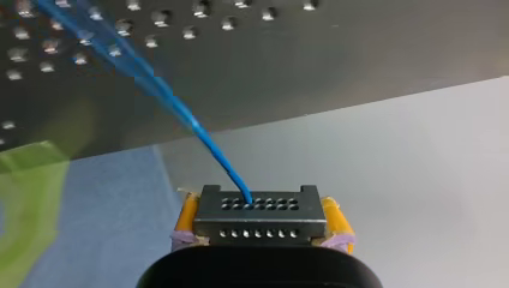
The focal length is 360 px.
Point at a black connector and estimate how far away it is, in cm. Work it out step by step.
Location: (258, 227)
Endpoints: (195, 215), (324, 215)
Size in the image = 324 - 195 = 129 px
Real size: about 4.5 cm
Depth = focal length * real size / size in the image = 360 * 4.5 / 129 = 12.6 cm
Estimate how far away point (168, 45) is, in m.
0.186
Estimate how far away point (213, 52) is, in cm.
18.9
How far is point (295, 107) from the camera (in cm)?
21.6
